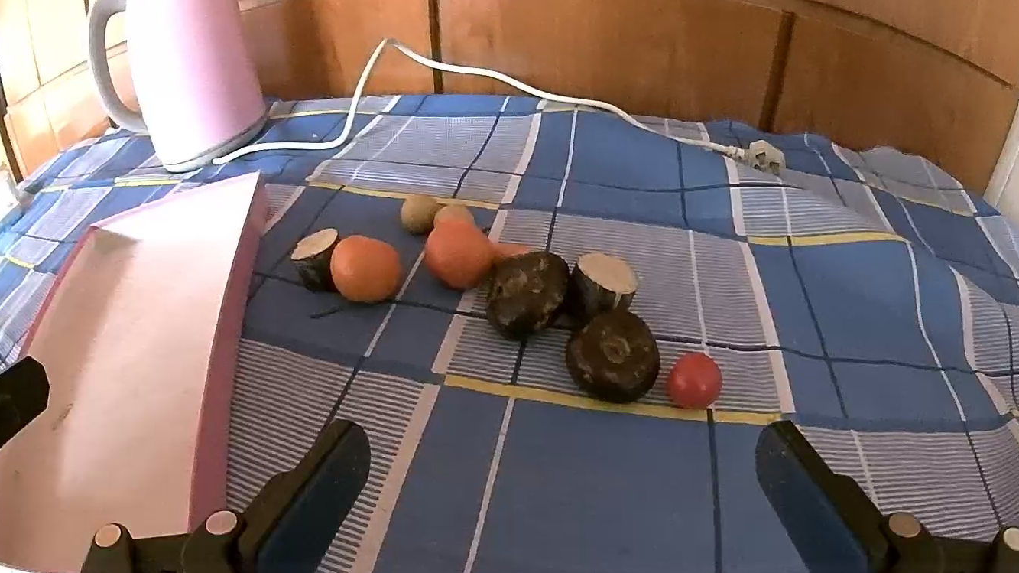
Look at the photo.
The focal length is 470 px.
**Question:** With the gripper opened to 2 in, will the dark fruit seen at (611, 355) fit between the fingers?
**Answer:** Yep

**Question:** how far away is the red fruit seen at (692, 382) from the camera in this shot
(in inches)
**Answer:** 7.6 in

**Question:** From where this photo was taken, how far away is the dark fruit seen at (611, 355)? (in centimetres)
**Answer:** 20.0 cm

